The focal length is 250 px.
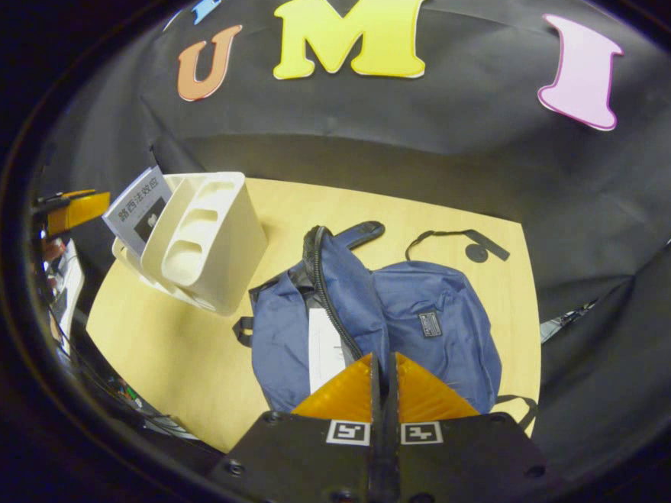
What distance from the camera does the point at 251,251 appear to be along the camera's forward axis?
52.0 cm

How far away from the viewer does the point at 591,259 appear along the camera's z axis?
42.6 centimetres

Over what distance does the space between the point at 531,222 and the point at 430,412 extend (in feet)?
2.107

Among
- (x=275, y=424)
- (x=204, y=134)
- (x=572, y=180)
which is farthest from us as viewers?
(x=204, y=134)

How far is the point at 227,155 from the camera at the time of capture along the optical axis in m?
0.760

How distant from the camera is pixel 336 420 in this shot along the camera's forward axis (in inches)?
2.75

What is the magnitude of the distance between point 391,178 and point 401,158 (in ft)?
0.255

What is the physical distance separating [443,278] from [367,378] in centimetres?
32.9

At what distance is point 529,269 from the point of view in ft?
1.475

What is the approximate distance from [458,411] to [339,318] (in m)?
0.098

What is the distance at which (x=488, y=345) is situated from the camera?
307 millimetres

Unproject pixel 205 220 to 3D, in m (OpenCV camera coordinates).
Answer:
(-0.258, -0.072, 0.445)

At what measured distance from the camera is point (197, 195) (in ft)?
1.494

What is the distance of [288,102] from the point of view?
507mm

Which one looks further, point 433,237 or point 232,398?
point 433,237

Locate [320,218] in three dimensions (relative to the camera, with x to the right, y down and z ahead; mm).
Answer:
(-37, -94, 630)

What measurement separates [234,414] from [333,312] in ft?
1.286

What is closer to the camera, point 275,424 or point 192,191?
point 275,424

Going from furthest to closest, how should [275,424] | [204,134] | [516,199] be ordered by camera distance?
[204,134], [516,199], [275,424]

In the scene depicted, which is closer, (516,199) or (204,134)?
(516,199)

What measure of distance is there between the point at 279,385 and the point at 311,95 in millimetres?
653

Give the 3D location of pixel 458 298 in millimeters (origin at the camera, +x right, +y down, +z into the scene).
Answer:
(200, 85, 370)

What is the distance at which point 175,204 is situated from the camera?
490mm
